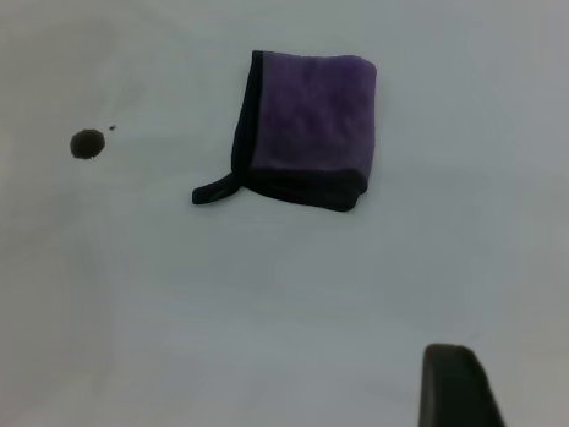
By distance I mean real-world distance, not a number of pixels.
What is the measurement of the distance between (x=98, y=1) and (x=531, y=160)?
1.256 feet

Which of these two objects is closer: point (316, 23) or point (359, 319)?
point (359, 319)

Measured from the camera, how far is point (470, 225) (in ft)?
1.739

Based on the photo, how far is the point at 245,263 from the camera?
0.520 meters

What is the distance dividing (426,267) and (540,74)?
19.7 cm

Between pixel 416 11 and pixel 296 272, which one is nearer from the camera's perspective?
pixel 296 272

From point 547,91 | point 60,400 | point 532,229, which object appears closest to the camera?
point 60,400

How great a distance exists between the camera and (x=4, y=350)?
49.6 cm

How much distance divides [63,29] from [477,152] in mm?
356

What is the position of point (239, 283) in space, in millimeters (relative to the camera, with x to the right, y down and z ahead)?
(-31, 48, 513)

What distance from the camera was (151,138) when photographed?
573 mm

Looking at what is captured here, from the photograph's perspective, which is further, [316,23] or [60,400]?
[316,23]

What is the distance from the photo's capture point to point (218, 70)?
1.977ft

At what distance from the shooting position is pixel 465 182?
1.793ft

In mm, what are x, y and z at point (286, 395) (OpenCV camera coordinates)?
(2, 116, 476)

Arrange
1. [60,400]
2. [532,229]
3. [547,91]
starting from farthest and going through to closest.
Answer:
[547,91] → [532,229] → [60,400]

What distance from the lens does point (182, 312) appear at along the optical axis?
504mm

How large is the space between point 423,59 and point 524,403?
0.914 ft

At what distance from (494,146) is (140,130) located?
0.271 m

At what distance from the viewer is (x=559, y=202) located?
0.537 m

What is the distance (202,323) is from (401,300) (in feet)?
0.443

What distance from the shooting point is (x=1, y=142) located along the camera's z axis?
0.575 metres

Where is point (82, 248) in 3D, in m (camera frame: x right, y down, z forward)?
(-0.143, 0.025, 0.529)
